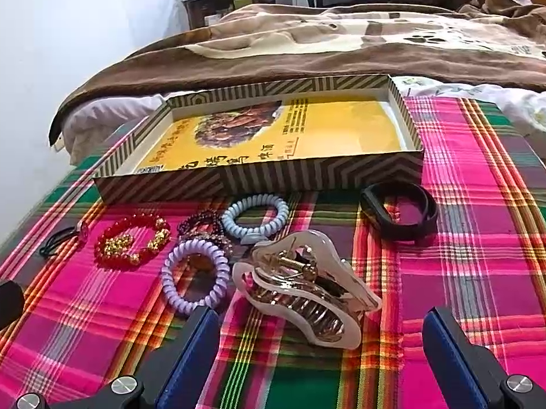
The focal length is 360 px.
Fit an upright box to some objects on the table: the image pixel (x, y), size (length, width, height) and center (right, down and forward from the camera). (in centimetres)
1. hair claw clip: [300, 278], [8.5, 4.0, 4.3], [1.8, 4.8, 19.9] cm
2. purple coil hair tie: [185, 249], [5.0, 4.5, 2.4], [-5.3, 4.8, 23.4] cm

